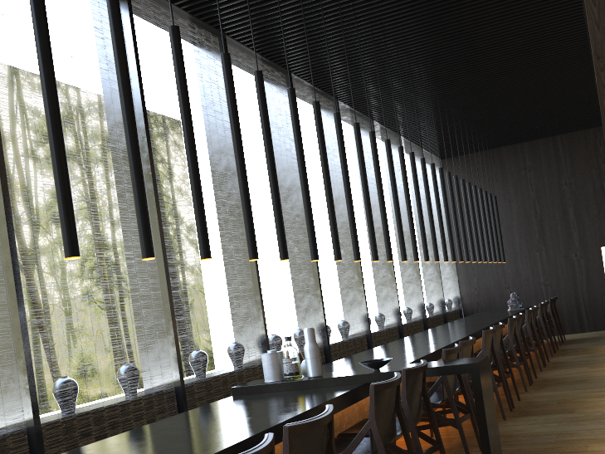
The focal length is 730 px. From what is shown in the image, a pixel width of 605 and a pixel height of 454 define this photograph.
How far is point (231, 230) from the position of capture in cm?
712

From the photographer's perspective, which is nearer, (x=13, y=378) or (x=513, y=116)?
(x=13, y=378)

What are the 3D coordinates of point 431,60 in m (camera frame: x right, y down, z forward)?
(1.53, -1.96, 8.89)

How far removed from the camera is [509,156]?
1492 centimetres

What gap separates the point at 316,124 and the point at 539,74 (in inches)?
212

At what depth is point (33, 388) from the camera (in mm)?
4213

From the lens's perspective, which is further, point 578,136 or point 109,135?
point 578,136

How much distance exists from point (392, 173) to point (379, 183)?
529 mm

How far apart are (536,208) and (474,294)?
2.12 metres

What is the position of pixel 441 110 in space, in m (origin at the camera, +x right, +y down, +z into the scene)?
(2.12, -1.76, 11.33)

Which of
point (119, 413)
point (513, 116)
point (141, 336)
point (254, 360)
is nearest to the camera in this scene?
point (119, 413)

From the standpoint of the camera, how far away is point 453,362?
15.5 feet

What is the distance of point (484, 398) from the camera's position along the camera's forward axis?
4.48 meters

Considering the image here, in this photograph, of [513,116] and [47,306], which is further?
[47,306]

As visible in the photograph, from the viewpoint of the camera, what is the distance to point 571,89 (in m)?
11.1

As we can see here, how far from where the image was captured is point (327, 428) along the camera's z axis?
3019mm

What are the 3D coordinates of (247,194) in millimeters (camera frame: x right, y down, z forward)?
(-329, -192, 4488)

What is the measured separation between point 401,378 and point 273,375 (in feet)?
4.93

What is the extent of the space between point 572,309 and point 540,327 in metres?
3.63

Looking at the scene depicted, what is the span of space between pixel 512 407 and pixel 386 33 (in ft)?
13.2

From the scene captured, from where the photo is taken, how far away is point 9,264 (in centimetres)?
427

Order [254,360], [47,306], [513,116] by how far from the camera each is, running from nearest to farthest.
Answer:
[254,360], [513,116], [47,306]

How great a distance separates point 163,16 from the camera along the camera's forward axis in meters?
6.63
